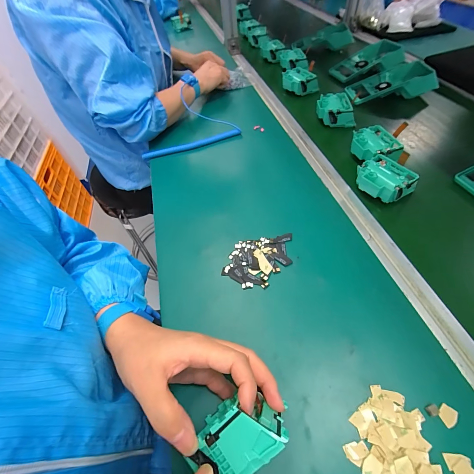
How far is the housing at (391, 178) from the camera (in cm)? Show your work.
Endpoints: (358, 165), (409, 194)
Actual size ≈ 9.7 cm
Size in pixels = √((409 - 358)² + (194 - 165)²) = 59 px
Focal length ≈ 250 px
Distance = focal length · actual size / size in pixels = 250 · 9.7 / 59 = 41.1 cm
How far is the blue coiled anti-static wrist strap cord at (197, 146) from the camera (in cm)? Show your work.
Endpoints: (143, 158), (241, 132)
Actual size ≈ 21.8 cm
Size in pixels = √((241 - 143)² + (158 - 132)²) = 101 px
Distance = focal length · actual size / size in pixels = 250 · 21.8 / 101 = 54.0 cm
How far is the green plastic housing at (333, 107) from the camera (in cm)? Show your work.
Endpoints: (315, 109), (353, 109)
Actual size ≈ 8.4 cm
Size in pixels = 353 - 315 = 38 px
Distance = focal length · actual size / size in pixels = 250 · 8.4 / 38 = 55.3 cm
